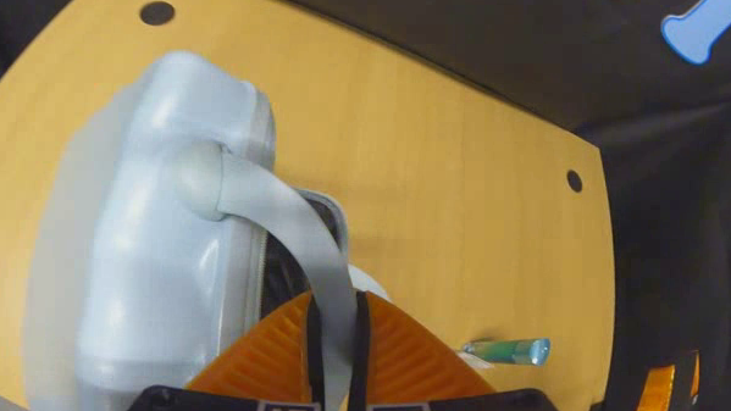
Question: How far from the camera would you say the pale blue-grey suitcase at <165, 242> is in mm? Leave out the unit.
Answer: 138

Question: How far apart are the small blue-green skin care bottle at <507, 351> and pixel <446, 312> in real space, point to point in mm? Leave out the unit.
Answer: 112

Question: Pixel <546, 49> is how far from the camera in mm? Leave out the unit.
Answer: 540

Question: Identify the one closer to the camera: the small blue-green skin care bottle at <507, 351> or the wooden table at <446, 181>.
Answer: small blue-green skin care bottle

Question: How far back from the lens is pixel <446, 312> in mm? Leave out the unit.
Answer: 501

